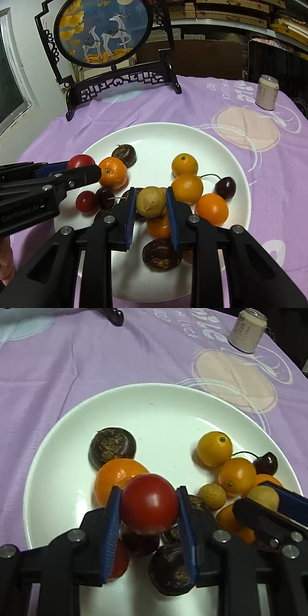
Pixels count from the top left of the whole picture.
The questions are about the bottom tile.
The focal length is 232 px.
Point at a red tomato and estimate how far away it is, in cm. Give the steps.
Pixel: (150, 503)
Endpoints: (121, 504), (178, 504)
Span in pixels = 178 - 121 = 57 px
Real span: about 2.7 cm
Depth = focal length * real span / span in pixels = 232 * 2.7 / 57 = 11.0 cm
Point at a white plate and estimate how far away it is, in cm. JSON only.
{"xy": [148, 405], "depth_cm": 24.4}
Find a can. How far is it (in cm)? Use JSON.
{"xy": [247, 330], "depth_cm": 40.8}
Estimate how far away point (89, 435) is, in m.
0.207
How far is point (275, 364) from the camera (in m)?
0.439
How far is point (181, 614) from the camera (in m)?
0.136
